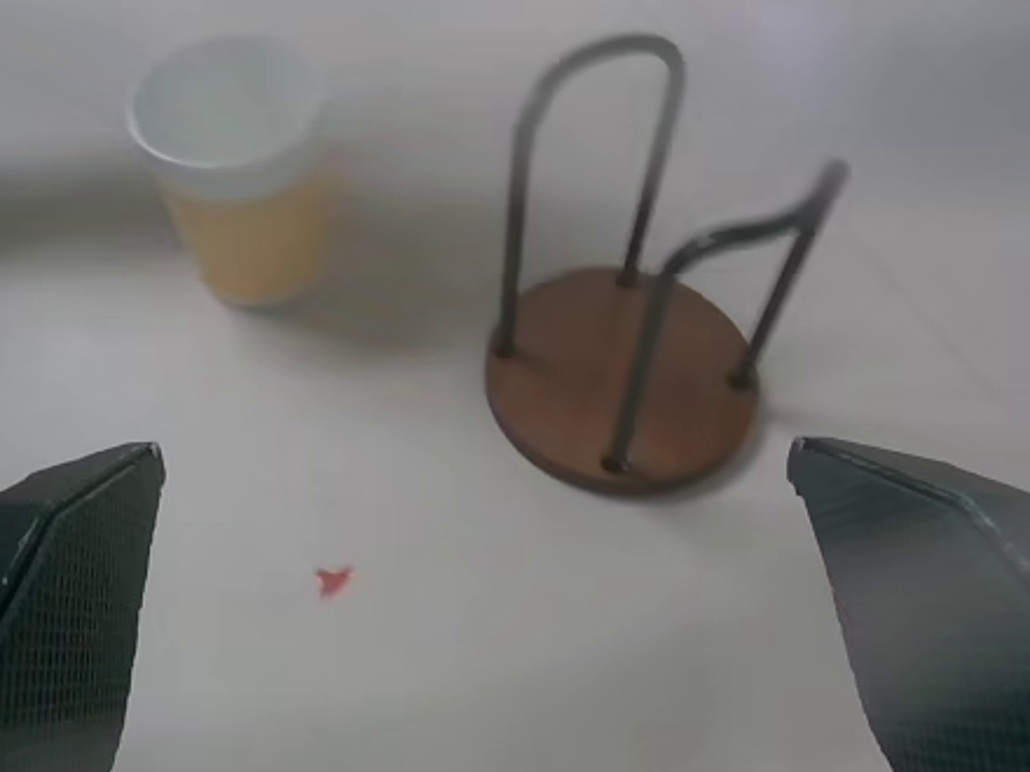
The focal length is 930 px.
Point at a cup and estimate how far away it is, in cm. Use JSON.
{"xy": [228, 111], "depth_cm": 35.8}
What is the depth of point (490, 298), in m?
0.383
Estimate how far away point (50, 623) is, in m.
0.071
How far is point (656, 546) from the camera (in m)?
0.320
